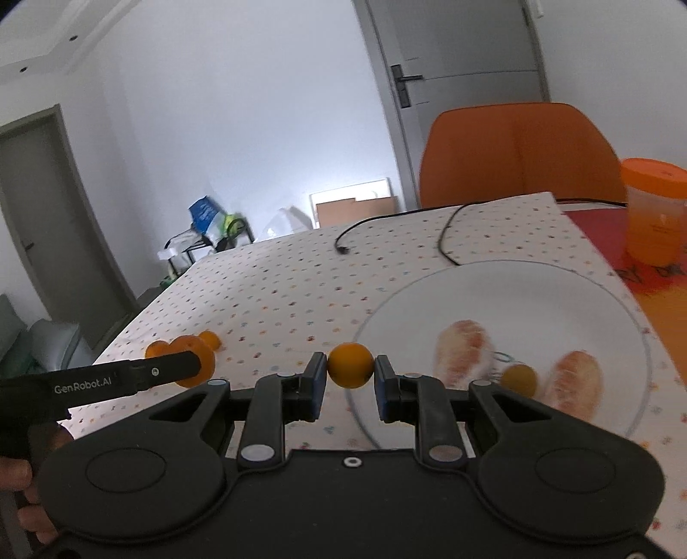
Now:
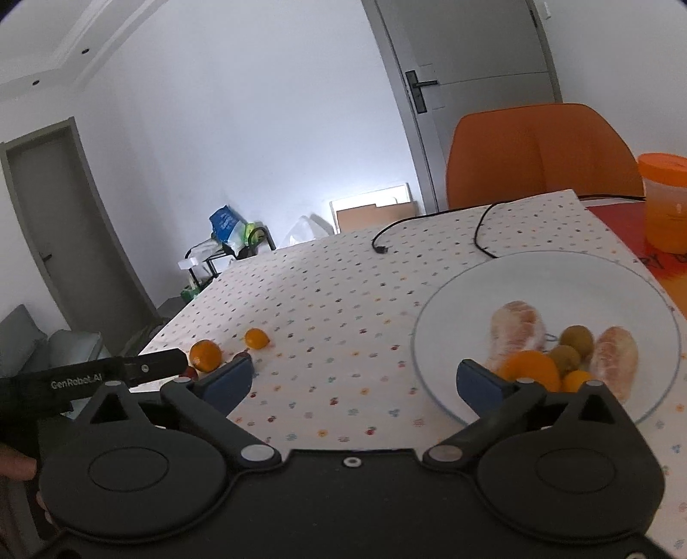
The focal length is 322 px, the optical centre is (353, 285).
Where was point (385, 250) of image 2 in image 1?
[347, 250]
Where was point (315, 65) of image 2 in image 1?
[300, 56]
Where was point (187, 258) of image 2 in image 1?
[166, 249]
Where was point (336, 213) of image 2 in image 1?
[315, 206]
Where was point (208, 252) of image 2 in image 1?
[187, 242]
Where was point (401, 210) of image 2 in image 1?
[381, 205]
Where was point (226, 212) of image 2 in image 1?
[205, 202]
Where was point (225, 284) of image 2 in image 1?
[190, 280]
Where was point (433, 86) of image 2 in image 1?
[417, 80]
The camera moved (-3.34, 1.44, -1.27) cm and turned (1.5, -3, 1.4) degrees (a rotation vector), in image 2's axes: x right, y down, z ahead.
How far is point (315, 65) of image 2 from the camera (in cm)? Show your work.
Same point in image 1: (300, 56)
Lens distortion: too large to triangulate
Depth: about 142.9 cm
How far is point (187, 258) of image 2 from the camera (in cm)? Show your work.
Same point in image 1: (166, 249)
Lens distortion: too large to triangulate
Depth: about 198.6 cm
